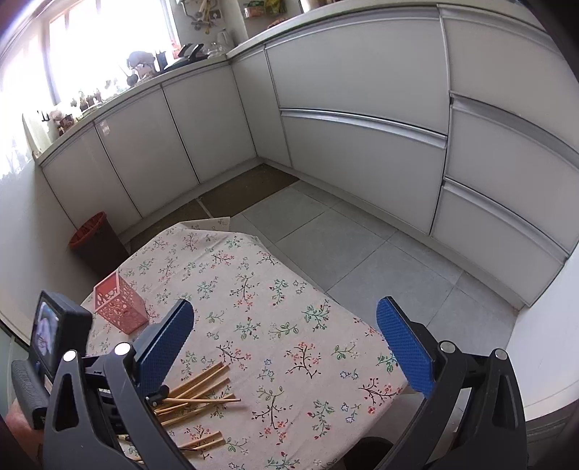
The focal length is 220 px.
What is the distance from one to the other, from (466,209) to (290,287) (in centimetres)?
48.8

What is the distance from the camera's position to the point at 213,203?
118.5 cm

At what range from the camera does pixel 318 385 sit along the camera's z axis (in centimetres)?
24.4

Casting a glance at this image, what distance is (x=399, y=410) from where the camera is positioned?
1.192 feet

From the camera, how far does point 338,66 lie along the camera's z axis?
0.504 m

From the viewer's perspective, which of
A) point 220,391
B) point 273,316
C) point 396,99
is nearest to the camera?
point 220,391

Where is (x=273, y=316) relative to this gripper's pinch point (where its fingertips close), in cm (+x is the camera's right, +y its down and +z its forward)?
(-2.0, 8.6, 21.0)

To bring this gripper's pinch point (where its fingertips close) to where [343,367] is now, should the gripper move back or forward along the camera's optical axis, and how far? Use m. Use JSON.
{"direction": "forward", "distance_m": 0.126}

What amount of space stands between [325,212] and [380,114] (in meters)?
0.487

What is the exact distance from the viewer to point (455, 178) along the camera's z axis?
42.2cm

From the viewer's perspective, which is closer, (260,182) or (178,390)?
(178,390)

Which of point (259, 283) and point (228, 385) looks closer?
point (228, 385)

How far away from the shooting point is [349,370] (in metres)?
0.250

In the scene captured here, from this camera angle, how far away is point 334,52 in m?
0.475

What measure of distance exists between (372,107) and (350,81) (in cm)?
10.5

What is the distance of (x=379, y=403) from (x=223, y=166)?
1339 mm

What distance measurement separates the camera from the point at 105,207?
0.925m

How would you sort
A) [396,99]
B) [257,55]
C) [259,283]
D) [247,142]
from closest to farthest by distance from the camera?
[259,283] < [396,99] < [257,55] < [247,142]

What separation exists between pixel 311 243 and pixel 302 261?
0.300ft

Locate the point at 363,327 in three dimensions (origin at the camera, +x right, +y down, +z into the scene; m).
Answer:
(0.112, 0.128, 0.292)

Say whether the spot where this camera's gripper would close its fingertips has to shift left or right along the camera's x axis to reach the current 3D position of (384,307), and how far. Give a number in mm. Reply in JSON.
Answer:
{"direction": "right", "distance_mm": 48}

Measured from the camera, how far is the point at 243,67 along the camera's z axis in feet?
2.866

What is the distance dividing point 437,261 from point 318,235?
44.9cm

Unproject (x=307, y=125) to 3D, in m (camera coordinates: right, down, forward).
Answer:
(0.087, -0.451, 0.803)

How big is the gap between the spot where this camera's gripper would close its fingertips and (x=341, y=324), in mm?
212

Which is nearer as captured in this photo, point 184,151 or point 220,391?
point 220,391

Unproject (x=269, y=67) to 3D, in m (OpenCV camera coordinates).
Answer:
(-0.068, -0.726, 0.737)
